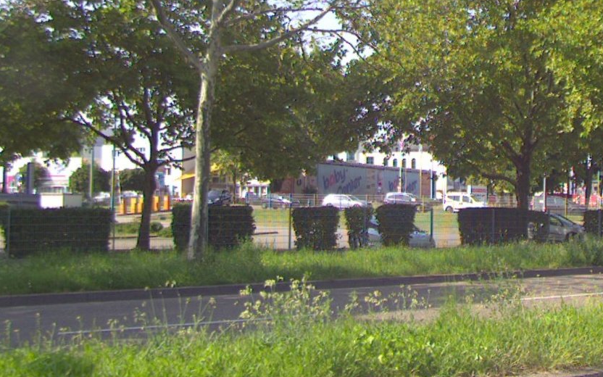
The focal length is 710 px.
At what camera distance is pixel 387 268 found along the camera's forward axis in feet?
44.3

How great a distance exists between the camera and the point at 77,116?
24331 millimetres

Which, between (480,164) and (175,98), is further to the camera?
(480,164)

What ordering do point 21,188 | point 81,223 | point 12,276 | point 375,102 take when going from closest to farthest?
1. point 12,276
2. point 81,223
3. point 375,102
4. point 21,188

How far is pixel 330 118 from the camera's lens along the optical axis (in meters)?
26.8

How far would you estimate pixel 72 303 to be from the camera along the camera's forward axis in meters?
10.6

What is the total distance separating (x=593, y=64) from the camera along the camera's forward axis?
60.9ft

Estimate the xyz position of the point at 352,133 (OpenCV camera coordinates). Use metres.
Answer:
(2.02, -2.03, 27.42)

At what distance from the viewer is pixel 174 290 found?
11784 mm

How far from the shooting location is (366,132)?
29.2 metres

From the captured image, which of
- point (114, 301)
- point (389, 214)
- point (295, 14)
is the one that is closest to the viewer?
point (114, 301)

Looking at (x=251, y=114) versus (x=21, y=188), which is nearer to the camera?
(x=251, y=114)

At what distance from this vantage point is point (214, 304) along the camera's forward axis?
9.98 meters

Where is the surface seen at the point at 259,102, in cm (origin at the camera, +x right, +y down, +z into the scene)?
(-121, -259, 2274)

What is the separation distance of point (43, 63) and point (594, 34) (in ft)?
48.6

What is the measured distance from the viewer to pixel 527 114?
89.3 feet

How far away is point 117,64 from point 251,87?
398cm

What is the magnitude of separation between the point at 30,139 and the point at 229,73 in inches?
264

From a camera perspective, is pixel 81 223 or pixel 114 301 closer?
pixel 114 301

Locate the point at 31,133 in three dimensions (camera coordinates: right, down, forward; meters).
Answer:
(-7.88, -1.57, 22.68)

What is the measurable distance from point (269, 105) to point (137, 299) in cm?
1323

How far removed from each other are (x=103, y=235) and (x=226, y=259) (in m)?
7.98

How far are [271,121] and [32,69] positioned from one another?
8.53 metres
